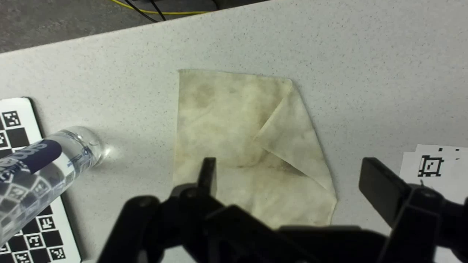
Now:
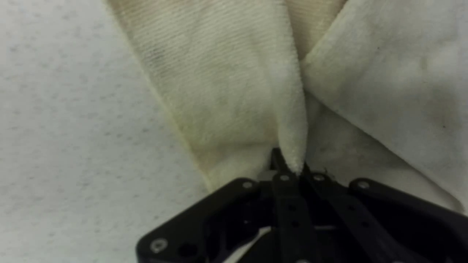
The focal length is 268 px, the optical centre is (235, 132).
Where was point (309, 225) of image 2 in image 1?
on the gripper
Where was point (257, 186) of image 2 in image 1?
on the gripper
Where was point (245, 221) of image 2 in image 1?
on the gripper
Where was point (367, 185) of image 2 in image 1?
on the gripper
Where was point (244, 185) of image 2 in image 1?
on the gripper
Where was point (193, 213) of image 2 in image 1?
on the gripper
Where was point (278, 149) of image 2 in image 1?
moved
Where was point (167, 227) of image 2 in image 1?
on the gripper
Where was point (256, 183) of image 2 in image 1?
on the gripper
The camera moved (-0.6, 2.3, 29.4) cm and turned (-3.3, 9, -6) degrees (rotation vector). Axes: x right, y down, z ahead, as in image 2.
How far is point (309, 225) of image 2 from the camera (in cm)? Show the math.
Same point in image 1: it moves with the camera, so can't triangulate
Depth ≈ 8.9 cm
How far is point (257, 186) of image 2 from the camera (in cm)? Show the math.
Same point in image 1: it moves with the camera, so can't triangulate
Depth ≈ 12.1 cm
